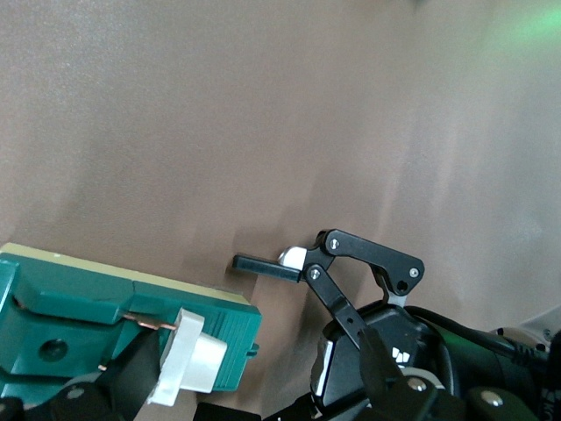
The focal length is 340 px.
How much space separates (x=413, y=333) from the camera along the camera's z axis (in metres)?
0.179

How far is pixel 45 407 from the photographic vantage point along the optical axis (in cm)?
10.3

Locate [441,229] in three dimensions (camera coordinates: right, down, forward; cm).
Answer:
(13.6, 1.5, 28.9)

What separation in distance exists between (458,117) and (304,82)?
0.504 feet

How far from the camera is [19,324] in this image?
0.387 ft

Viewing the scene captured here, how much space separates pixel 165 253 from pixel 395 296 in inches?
5.00

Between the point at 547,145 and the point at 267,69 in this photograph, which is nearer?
the point at 267,69

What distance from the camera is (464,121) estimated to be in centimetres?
28.8

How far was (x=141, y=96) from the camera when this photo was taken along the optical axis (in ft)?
0.553

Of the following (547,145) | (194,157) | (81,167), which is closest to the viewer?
(81,167)

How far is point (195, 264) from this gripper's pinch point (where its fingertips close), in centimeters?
5.6

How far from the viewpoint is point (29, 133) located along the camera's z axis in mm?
149

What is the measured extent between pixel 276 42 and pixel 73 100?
0.375 ft

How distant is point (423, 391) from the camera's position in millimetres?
99

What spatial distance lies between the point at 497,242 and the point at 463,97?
0.147 metres

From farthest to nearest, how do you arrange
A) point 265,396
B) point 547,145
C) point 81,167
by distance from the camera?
point 547,145 → point 265,396 → point 81,167

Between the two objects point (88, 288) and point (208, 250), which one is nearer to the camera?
point (88, 288)

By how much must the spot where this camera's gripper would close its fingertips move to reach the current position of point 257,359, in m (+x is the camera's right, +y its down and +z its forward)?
(-0.005, 0.035, 0.053)

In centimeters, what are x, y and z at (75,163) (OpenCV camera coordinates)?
(-9.7, -2.3, 15.8)

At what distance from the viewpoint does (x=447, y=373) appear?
0.166 meters

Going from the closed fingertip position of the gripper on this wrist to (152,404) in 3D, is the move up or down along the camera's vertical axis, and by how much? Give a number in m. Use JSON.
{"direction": "down", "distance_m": 0.047}

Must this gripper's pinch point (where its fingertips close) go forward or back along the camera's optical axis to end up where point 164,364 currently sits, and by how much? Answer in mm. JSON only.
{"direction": "back", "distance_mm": 27}

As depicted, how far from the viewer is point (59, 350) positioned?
0.410 ft

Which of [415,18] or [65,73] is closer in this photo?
[65,73]

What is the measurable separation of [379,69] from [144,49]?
0.157 metres

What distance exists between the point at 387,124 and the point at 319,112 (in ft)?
0.198

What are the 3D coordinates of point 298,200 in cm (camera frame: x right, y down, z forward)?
(1.0, -0.7, 21.8)
